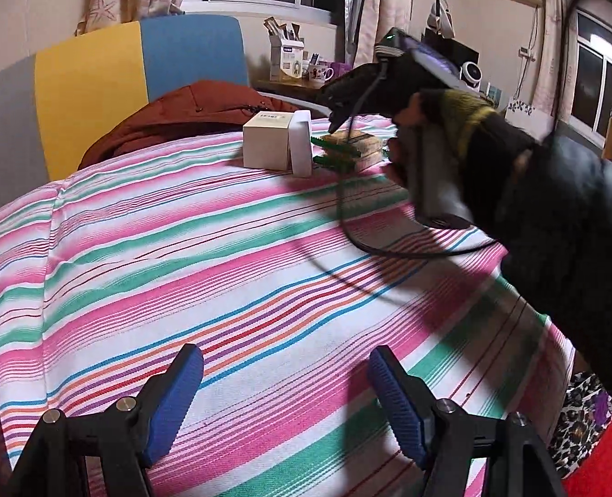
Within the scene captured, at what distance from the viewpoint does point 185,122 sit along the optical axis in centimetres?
38.3

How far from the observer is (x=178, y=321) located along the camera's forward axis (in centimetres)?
13.3

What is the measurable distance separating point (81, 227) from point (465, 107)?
30.5cm

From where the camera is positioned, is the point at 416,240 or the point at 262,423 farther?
the point at 416,240

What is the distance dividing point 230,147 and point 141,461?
0.376 m

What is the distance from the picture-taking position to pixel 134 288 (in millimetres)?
146

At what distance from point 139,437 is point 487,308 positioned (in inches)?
8.16

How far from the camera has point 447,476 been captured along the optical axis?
4.2 centimetres

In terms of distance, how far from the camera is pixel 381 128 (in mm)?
539

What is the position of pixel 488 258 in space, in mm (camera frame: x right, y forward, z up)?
(164, 213, -5)

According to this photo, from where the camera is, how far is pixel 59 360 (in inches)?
3.90

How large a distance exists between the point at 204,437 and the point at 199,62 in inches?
40.69

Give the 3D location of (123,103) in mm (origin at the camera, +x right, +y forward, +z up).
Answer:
(-552, 650, 471)

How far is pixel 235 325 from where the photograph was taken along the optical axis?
136 mm

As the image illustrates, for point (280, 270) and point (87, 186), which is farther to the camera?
point (87, 186)

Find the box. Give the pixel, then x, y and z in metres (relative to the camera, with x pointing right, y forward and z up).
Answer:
(267,146), at (-0.041, 0.292, 0.113)

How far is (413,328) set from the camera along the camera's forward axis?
0.147 meters

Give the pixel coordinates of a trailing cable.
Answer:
(399, 254)

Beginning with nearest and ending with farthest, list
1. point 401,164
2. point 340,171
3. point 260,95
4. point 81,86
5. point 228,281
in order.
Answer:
point 228,281 < point 401,164 < point 340,171 < point 260,95 < point 81,86
